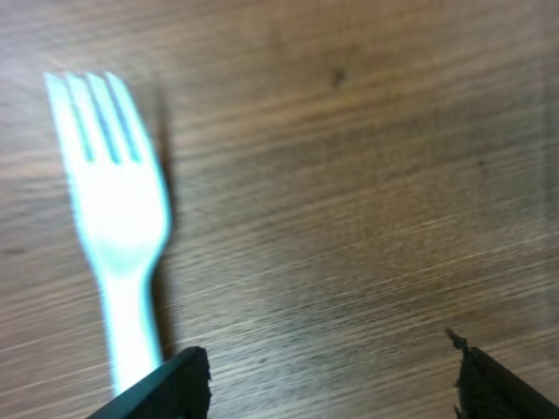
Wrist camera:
how far should the hand go to the side and up or down to be in front of the loose fork at pixel column 119, row 236
Report lengths in inches.
left by 2.6 inches and up by 0.6 inches
Is the loose fork at pixel column 119, row 236 still farther away than 2 inches along the line the tool tip is pointing? Write 1 for yes and 0 for no.
0
